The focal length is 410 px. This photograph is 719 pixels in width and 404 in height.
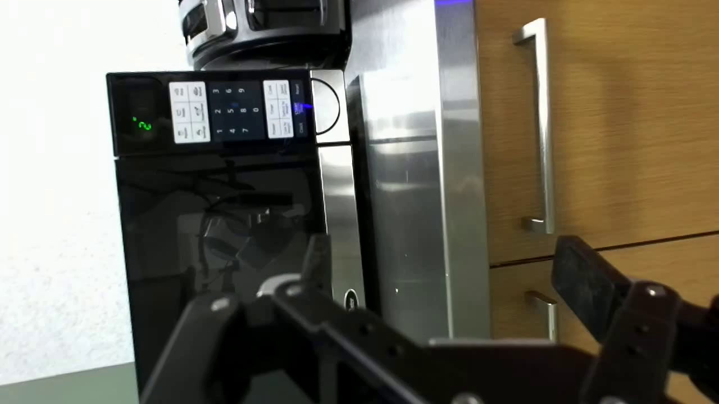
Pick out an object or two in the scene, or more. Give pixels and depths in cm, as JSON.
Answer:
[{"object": "adjoining wood panel", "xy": [635, 139], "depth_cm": 40.2}, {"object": "door", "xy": [514, 303], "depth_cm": 36.2}]

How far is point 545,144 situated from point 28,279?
0.935 meters

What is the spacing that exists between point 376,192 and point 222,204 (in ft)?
0.574

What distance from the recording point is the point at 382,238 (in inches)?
18.77

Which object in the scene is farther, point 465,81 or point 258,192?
point 258,192

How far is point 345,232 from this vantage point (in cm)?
50.8

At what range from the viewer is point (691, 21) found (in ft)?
1.376

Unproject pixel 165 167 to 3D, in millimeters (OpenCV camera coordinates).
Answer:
(-214, -39, 446)

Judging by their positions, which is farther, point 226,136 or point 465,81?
point 226,136

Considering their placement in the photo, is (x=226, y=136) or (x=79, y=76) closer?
(x=226, y=136)

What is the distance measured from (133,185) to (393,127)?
281 mm

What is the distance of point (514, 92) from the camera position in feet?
1.152

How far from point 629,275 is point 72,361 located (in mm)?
978

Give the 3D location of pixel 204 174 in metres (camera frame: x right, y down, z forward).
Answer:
(-0.177, -0.032, 0.456)

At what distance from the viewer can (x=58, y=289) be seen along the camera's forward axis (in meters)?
0.812

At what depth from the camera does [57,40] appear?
31.07 inches

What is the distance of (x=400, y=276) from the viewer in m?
0.431

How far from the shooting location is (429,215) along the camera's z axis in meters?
0.345
